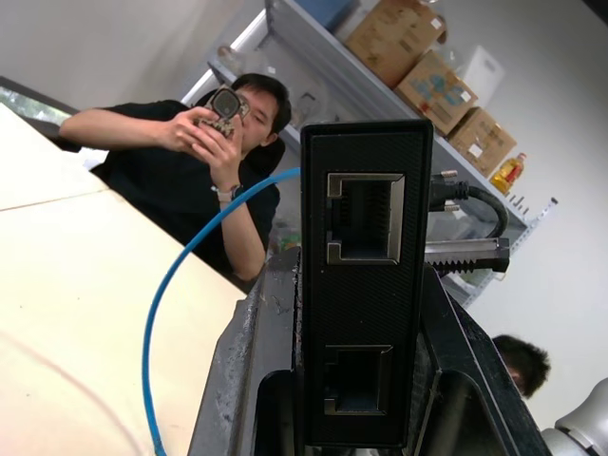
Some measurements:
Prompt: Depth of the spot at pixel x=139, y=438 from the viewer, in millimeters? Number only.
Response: 265

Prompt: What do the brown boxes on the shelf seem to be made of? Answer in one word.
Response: Cardboard

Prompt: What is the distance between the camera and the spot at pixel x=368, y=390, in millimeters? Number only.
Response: 69

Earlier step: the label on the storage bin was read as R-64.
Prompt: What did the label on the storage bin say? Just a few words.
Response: It said R-64.

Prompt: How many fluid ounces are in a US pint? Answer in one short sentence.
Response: A US pint has 16 US fluid ounces.

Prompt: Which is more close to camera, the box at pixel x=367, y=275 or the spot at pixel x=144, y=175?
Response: box at pixel x=367, y=275

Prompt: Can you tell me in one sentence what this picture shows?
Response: A black device with two square ports is held up close to the camera, with a person holding something up to their face at a table and shelves of boxes behind.

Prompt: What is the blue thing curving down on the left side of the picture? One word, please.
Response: Cable

